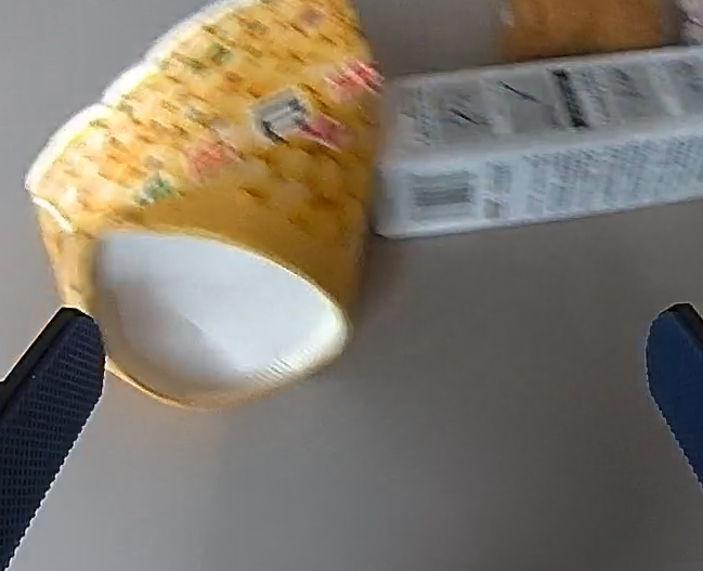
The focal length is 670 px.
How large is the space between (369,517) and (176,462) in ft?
0.143

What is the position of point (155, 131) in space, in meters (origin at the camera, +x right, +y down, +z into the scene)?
(-0.040, -0.030, 0.130)

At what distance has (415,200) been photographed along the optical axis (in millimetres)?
149

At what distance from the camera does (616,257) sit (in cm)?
15.0

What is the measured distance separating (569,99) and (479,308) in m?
0.051

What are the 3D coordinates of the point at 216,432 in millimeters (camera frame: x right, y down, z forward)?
(-30, 33, 144)

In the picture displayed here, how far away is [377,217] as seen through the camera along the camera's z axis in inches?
6.07

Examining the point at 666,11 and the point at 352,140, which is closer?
the point at 352,140

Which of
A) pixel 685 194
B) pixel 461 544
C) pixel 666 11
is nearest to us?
pixel 461 544

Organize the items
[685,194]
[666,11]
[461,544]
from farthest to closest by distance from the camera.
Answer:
[666,11], [685,194], [461,544]

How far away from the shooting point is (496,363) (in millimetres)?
143

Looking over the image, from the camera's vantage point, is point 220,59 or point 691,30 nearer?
point 220,59

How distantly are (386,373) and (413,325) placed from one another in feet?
0.041

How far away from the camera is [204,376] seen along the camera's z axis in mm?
138

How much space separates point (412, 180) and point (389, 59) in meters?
0.063

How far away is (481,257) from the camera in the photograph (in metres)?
0.155

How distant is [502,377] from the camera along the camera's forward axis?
14.1cm

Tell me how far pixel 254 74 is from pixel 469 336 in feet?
0.241

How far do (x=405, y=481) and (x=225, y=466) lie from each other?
0.038 m

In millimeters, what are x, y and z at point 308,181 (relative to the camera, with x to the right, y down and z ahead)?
(-8, -20, 125)

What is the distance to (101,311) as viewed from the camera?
0.127m

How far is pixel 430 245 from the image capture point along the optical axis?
158 mm
